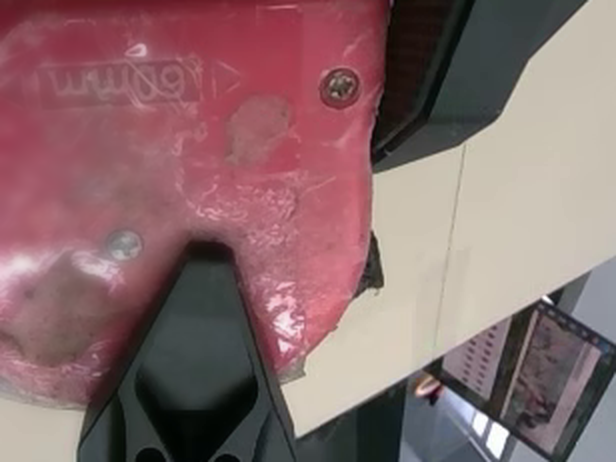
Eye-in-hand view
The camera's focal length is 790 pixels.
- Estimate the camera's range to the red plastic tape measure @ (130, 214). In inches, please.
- about 3.4 in
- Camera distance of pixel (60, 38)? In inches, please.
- about 2.9 in
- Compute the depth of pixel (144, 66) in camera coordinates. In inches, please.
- about 3.0 in
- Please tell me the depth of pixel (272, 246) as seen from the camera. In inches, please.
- about 3.6 in
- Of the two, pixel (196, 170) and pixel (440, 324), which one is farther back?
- pixel (440, 324)
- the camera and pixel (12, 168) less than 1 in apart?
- no
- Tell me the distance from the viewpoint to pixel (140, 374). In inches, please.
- about 3.6 in
